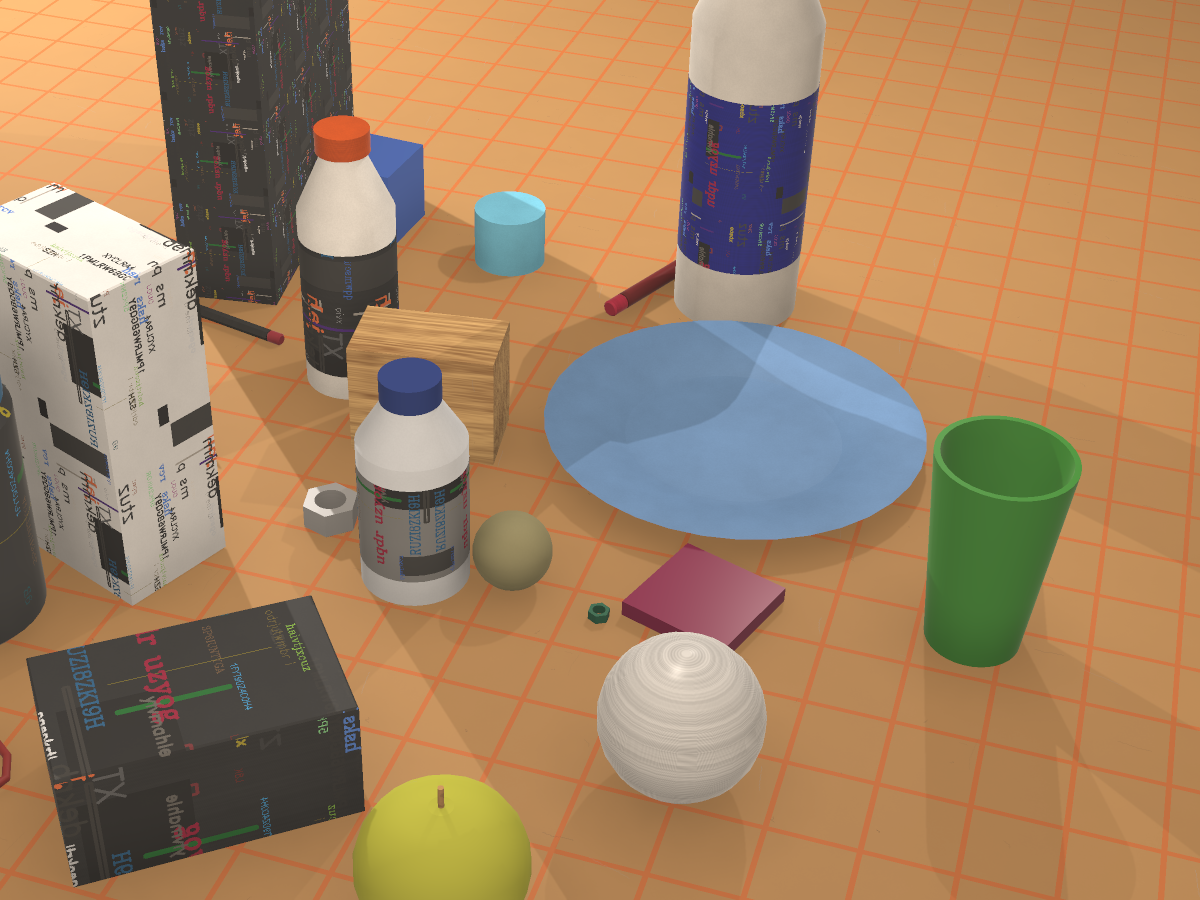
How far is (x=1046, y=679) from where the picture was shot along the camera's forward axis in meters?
0.88

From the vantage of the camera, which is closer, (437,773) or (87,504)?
(437,773)

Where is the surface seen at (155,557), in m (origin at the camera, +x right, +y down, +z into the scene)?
(-0.217, 0.052, 0.900)

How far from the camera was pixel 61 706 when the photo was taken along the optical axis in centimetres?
75.6

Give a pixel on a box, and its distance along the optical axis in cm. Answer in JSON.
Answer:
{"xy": [197, 737], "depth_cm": 74.4}

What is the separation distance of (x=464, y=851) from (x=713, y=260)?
1.626 feet

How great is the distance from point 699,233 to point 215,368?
0.970 feet

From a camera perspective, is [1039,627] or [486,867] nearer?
[486,867]

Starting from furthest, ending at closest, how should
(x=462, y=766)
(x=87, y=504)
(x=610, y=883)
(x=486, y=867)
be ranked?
(x=87, y=504) > (x=462, y=766) > (x=610, y=883) > (x=486, y=867)

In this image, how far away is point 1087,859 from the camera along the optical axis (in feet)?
2.59

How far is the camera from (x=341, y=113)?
1.24 meters

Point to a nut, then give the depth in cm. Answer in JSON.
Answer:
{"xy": [596, 610], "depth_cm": 90.8}

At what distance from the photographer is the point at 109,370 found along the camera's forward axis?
0.83 m

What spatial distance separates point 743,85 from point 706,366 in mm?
163

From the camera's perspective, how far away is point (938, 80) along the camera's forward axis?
143.8cm

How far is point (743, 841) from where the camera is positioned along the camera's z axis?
31.15 inches

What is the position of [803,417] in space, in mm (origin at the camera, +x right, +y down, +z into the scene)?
(115, -18, 1047)

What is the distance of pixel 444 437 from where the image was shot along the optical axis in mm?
867

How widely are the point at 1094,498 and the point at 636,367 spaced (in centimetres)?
26.7
